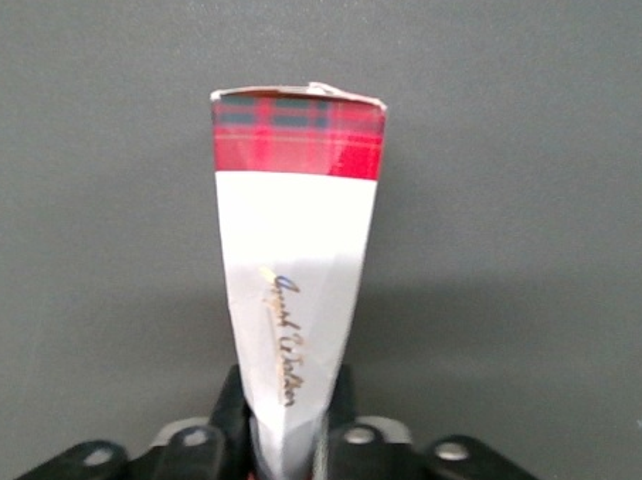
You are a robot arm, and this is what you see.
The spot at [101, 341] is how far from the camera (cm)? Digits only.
24.1
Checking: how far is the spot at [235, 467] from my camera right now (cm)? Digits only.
12.7
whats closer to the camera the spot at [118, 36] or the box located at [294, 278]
box located at [294, 278]
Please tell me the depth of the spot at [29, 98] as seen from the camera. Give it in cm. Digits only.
22.3
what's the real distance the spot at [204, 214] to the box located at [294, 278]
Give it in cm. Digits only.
12.0
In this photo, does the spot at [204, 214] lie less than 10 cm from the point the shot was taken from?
No.
